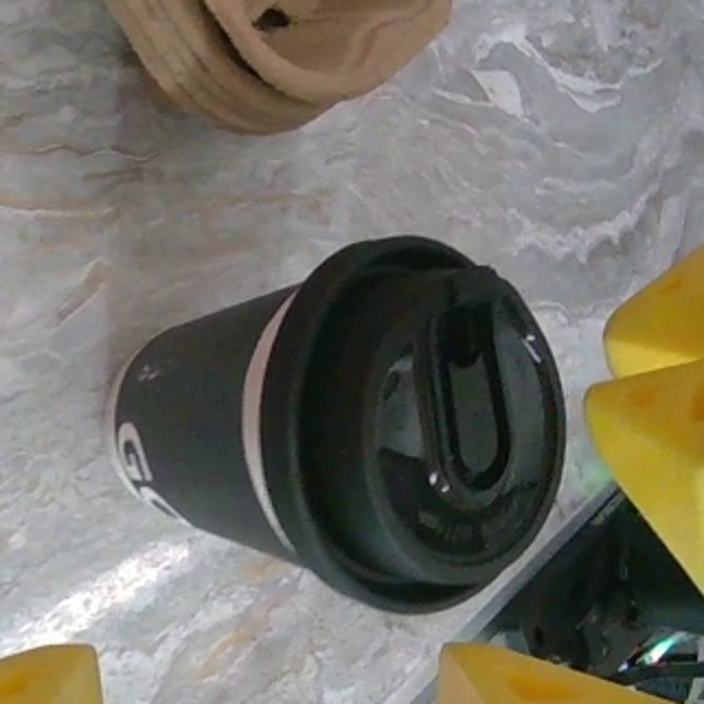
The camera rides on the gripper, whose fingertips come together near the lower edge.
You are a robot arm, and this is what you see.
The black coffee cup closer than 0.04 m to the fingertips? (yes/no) no
